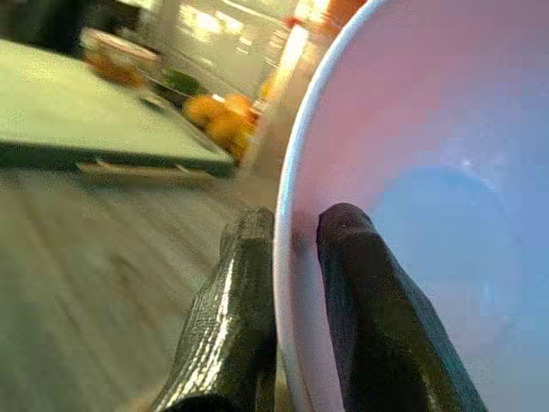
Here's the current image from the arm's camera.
Q: distance between the surface at (x=474, y=178) and the surface at (x=498, y=115)? [cm] Leave out the unit. Answer: 2.3
Given the surface at (x=262, y=322) and the surface at (x=491, y=320), return the one farther from the camera. Answer: surface at (x=491, y=320)
In this picture, how far from the camera is the surface at (x=366, y=225)? [cm] Leave out the unit. Answer: 7.9
farther from camera: the surface at (x=377, y=290) or the surface at (x=503, y=206)? Answer: surface at (x=503, y=206)
Depth reading at the surface at (x=498, y=115)? [cm] Leave out the unit. Answer: 11.8
Depth estimate for the surface at (x=474, y=178), please. [cm] Leave out the unit. Answer: 12.7
